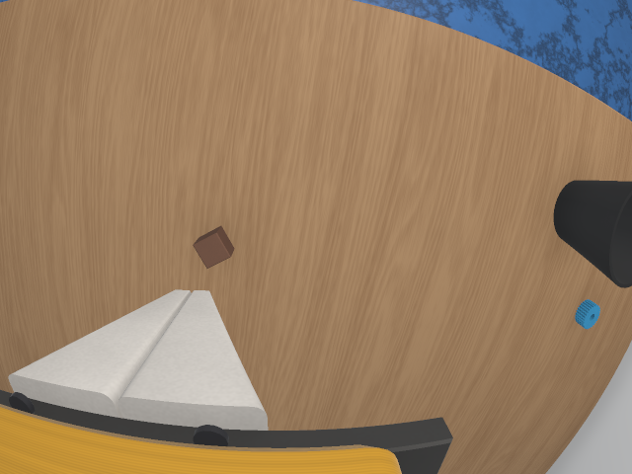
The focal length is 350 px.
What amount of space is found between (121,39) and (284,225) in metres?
0.178

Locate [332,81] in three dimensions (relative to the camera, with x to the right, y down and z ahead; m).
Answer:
(0.012, -0.101, 0.213)

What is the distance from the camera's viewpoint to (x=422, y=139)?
0.229m

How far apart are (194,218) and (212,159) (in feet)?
0.143

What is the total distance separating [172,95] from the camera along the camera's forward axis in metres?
0.205

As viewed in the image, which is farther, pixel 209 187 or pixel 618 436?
pixel 618 436

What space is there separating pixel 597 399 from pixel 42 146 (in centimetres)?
70.1

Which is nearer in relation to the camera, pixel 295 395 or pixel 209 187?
pixel 209 187

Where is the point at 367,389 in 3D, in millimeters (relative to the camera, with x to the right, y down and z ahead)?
(48, 135, 287)

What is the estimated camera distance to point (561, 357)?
12.08 inches

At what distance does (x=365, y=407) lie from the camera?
0.294 metres

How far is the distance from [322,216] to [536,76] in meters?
0.208

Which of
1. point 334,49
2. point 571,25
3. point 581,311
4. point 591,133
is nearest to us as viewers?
point 334,49

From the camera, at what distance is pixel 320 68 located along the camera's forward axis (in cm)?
20.9

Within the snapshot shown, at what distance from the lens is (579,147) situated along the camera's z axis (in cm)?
24.0

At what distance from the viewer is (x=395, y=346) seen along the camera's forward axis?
10.84 inches

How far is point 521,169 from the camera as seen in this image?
241 mm
